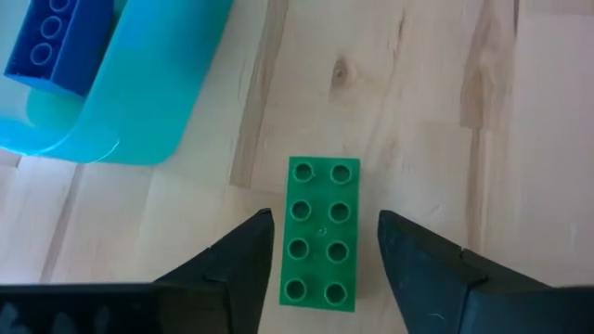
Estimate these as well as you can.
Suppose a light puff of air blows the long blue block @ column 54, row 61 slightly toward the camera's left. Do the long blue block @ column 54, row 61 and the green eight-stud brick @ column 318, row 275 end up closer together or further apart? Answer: further apart
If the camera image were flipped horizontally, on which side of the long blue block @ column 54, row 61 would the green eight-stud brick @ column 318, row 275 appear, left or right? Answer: left
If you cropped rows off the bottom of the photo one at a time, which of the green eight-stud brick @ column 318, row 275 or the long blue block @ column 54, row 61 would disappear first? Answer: the green eight-stud brick
